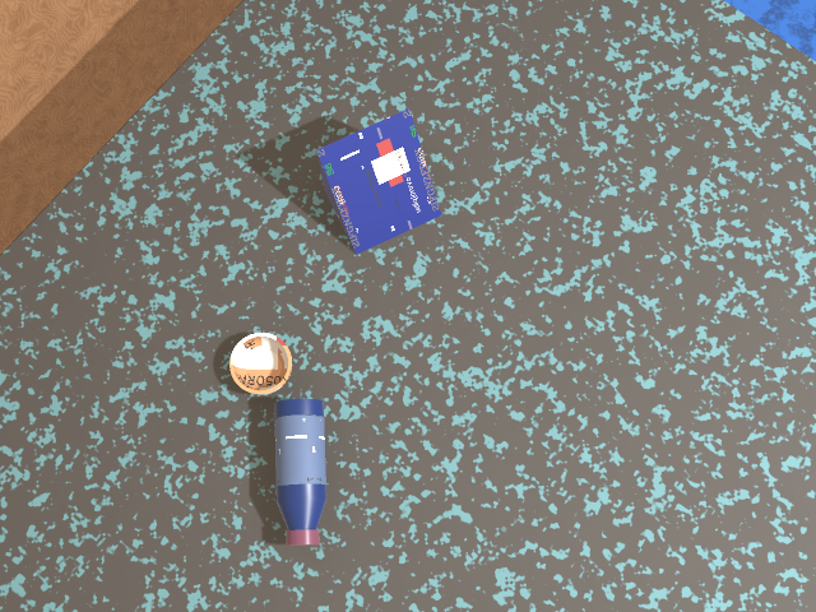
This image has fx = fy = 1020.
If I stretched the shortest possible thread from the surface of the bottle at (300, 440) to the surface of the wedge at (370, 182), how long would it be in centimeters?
roughly 15.6 centimeters
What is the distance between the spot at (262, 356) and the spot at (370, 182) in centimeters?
roughly 19.8 centimeters
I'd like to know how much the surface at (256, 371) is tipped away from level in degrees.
roughly 0 degrees
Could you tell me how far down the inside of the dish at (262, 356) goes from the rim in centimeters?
roughly 2.0 centimeters
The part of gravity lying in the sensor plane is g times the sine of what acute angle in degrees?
roughly 15 degrees
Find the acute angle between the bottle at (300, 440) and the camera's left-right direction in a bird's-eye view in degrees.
roughly 87 degrees
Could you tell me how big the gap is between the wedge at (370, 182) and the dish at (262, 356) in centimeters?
roughly 11.7 centimeters
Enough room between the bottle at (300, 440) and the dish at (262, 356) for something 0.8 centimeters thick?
yes
